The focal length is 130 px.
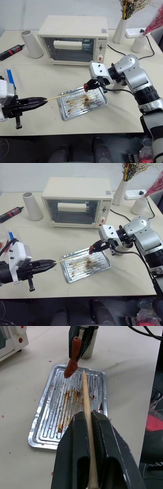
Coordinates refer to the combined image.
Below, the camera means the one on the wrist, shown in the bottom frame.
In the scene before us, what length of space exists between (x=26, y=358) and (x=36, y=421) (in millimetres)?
231

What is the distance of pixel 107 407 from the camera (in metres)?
0.291

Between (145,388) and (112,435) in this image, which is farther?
(145,388)

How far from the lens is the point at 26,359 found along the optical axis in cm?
38.2

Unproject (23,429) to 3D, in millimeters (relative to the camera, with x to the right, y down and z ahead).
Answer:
(-109, 41, 247)

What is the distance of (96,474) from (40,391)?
0.271 meters

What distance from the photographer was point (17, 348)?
0.365 metres

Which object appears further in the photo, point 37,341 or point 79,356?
point 37,341

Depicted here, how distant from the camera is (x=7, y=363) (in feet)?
1.201

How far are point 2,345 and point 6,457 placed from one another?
269 mm

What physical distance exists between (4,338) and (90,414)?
1.117ft

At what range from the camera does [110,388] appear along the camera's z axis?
333 mm

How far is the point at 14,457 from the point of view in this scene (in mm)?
214

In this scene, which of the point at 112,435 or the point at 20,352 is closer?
the point at 112,435

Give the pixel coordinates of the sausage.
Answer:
(75, 347)

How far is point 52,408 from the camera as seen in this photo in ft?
0.915

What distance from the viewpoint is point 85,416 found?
9.9 centimetres

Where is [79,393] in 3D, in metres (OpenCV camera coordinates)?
(-0.004, -0.033, 0.313)
